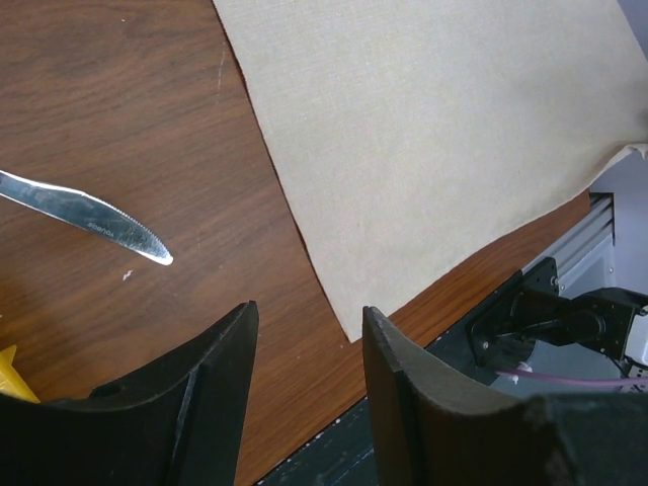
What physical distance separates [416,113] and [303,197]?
0.156 meters

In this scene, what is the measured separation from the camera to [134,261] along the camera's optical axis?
277mm

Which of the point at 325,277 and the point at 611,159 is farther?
the point at 611,159

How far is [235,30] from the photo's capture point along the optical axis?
29.0 centimetres

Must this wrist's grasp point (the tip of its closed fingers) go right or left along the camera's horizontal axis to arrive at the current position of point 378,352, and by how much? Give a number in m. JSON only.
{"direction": "right", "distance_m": 0.020}

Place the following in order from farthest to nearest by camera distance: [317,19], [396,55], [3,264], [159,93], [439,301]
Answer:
[439,301] → [396,55] → [317,19] → [159,93] → [3,264]

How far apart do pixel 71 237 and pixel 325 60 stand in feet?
0.783

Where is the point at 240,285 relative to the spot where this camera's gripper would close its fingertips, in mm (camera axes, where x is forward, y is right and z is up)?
(176, -66, -7)

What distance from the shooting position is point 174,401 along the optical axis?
67mm

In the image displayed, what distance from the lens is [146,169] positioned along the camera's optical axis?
0.273m

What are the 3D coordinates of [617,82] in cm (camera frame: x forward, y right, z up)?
(58.4, 42.9, 24.5)

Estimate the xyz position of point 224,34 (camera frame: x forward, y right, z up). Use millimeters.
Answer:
(288, -78, 156)

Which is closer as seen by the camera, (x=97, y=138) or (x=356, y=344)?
(x=97, y=138)

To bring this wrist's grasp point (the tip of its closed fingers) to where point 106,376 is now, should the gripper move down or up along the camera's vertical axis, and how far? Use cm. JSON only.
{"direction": "down", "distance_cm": 6.8}

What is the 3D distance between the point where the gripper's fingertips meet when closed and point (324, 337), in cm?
24.0

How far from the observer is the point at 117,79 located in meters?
0.255

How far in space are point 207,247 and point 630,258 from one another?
2.393 feet

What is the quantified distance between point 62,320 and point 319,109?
25.0cm

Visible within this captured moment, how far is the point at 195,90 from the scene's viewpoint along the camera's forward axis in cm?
28.3

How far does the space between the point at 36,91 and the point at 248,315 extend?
0.215 metres

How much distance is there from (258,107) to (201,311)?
166 mm

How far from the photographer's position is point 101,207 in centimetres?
26.0

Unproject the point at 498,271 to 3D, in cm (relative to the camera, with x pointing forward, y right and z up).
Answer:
(52.3, 22.4, -3.4)

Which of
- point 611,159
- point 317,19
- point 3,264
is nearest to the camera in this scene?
point 3,264

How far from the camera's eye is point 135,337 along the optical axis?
28.5cm

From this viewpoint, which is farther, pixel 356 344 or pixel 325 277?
pixel 356 344

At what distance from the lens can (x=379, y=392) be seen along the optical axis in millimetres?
100
